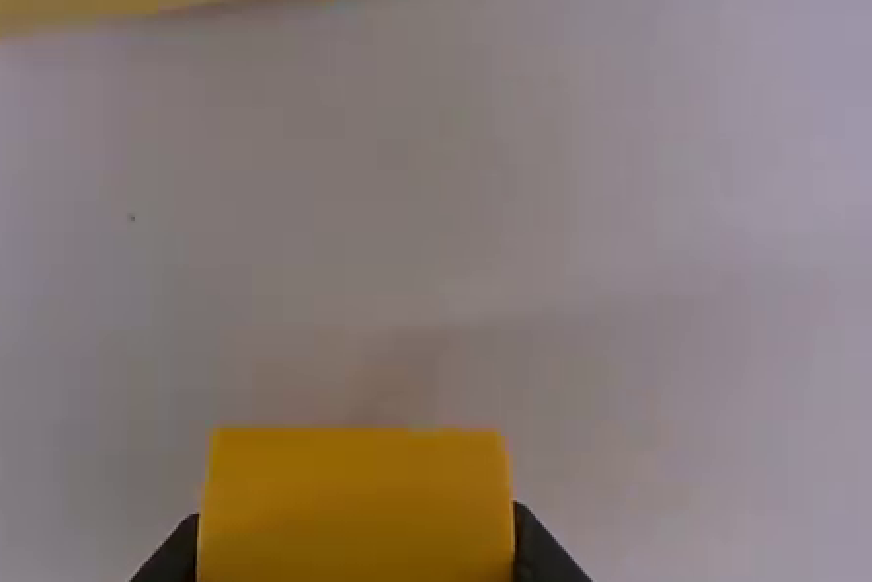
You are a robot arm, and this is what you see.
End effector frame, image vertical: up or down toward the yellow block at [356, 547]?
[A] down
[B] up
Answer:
B
